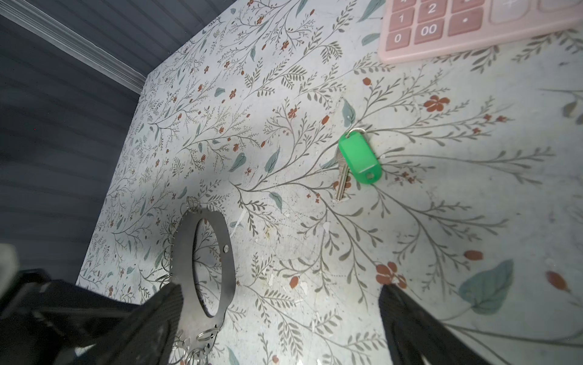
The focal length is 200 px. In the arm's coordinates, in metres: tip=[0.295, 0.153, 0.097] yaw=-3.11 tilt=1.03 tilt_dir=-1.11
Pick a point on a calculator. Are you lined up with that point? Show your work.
Calculator: at (472, 31)
Where the gripper would land if lowered vertically: (342, 286)
Offset right in the picture ≈ 0.123 m
Offset up in the picture ≈ 0.153 m
Picture right, in the arm's axes = (cos(yaw), sin(yaw)) = (cos(-3.11), sin(-3.11)) = (-1.000, -0.032)
Picture up, in the arm's axes = (-sin(yaw), cos(yaw)) = (0.032, -1.000)
Move = offset right × picture right + offset up × picture up = 0.123 × (-1.000, -0.032) + 0.153 × (0.032, -1.000) = (-0.118, -0.157) m
Goal = tip + move = (0.295, 0.153) + (-0.118, -0.157) = (0.177, -0.004) m
Length of the move = √((-0.118)² + (-0.157)²) = 0.196 m
Lined up (within 0.02 m)? 0.196 ≥ 0.02, so no
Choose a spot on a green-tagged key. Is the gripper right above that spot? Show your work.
Green-tagged key: at (359, 158)
Where the gripper would land if lowered vertically: (342, 286)
Offset right in the picture ≈ 0.031 m
Offset up in the picture ≈ 0.091 m
Picture right, in the arm's axes = (cos(yaw), sin(yaw)) = (cos(-3.11), sin(-3.11)) = (-1.000, -0.032)
Picture up, in the arm's axes = (-sin(yaw), cos(yaw)) = (0.032, -1.000)
Move = offset right × picture right + offset up × picture up = 0.031 × (-1.000, -0.032) + 0.091 × (0.032, -1.000) = (-0.028, -0.092) m
Goal = tip + move = (0.295, 0.153) + (-0.028, -0.092) = (0.267, 0.061) m
Length of the move = √((-0.028)² + (-0.092)²) = 0.096 m
Lined up (within 0.02 m)? 0.096 ≥ 0.02, so no
